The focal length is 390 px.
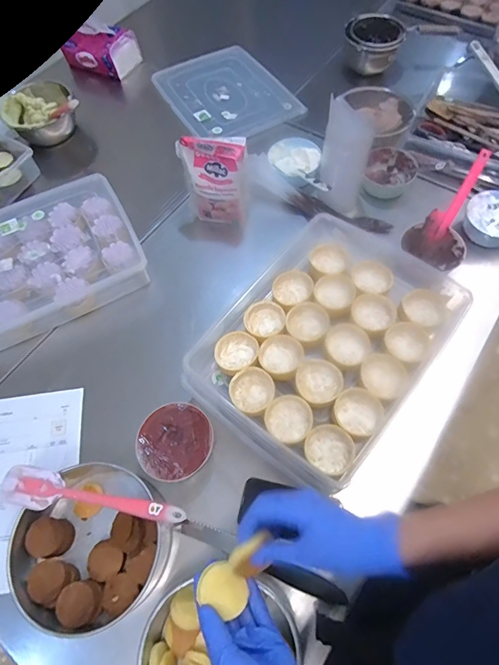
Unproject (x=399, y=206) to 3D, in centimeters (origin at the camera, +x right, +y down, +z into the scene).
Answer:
(31.8, -26.7, 83.7)

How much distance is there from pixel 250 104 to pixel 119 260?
0.57 m

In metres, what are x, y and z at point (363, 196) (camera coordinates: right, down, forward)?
(0.241, -0.287, 0.834)

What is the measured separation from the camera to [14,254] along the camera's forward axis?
78.3cm

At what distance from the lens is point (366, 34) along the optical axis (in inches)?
38.60

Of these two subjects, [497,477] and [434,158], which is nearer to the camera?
[434,158]

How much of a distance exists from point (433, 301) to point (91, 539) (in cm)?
63.2

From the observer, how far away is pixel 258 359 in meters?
0.59

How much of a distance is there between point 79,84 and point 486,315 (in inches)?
45.62

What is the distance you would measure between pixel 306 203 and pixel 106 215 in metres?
0.42

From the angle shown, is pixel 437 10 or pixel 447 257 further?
pixel 437 10

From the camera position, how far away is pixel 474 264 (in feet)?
2.58

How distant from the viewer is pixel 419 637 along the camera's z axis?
25.9 centimetres

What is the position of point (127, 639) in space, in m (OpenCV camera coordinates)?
(-0.162, 0.409, 0.525)

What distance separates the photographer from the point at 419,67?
3.322 ft

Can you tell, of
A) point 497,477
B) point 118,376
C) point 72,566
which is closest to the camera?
point 72,566

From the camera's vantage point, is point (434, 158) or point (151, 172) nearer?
point (434, 158)

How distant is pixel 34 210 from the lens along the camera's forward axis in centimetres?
81.7

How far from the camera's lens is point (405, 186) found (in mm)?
845

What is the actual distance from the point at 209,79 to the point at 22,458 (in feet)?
3.29

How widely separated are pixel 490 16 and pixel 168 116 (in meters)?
0.93

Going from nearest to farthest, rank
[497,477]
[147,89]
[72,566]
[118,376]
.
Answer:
[72,566], [118,376], [147,89], [497,477]

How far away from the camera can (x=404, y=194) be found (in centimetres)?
84.3
